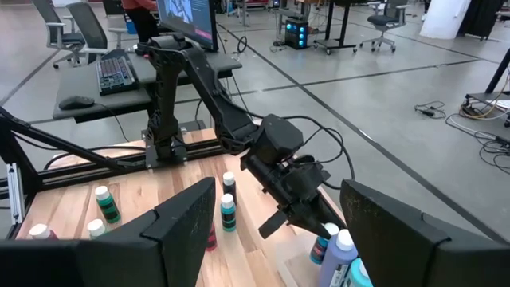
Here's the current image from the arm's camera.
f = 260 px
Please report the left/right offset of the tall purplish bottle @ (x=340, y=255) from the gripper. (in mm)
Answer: right: 128
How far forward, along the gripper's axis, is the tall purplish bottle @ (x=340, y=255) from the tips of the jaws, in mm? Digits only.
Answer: 234
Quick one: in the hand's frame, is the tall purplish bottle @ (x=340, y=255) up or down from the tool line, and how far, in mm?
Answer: down: 261
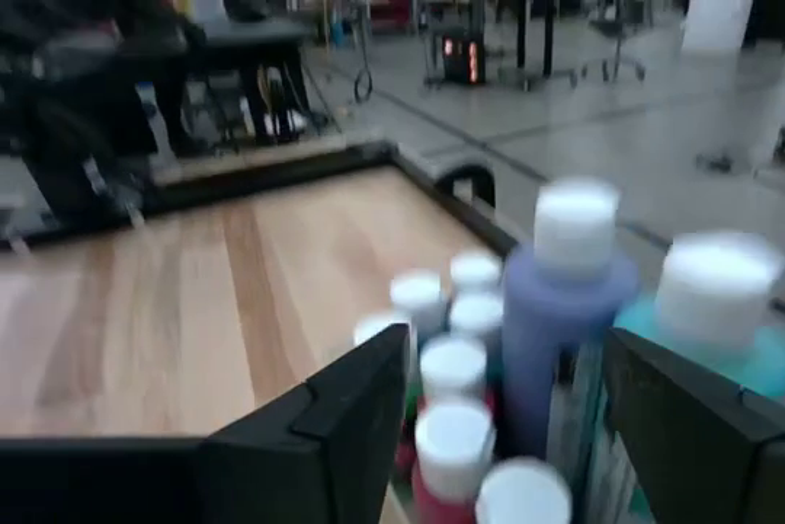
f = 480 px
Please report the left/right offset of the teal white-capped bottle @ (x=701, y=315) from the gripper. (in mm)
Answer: right: 53
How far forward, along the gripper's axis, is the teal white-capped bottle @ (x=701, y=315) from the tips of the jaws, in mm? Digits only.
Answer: 18
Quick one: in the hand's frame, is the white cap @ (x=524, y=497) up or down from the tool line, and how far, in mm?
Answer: down: 61
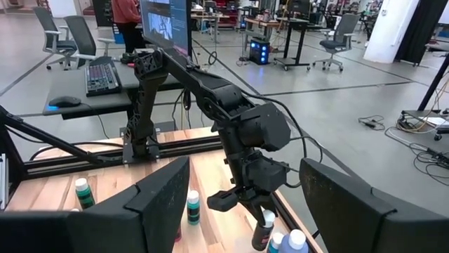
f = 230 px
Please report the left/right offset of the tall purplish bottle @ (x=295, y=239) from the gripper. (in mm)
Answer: right: 118
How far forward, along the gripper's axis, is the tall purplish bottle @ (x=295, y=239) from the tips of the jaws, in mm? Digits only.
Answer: 219
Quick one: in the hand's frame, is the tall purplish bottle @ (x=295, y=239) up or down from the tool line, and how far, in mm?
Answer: down: 278
